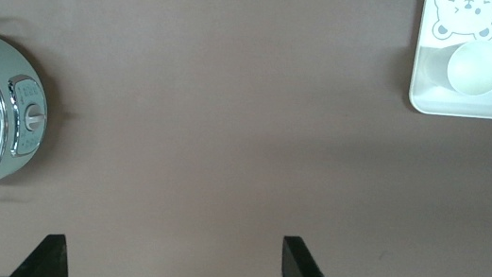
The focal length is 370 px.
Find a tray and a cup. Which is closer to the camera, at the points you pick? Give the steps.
Tray: at (432, 90), depth ≈ 57.1 cm
Cup: at (473, 67), depth ≈ 48.8 cm
Compare the depths: 48.8 < 57.1
Closer to the camera: cup
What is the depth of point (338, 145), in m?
0.606
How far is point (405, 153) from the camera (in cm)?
60.1
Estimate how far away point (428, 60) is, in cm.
56.8
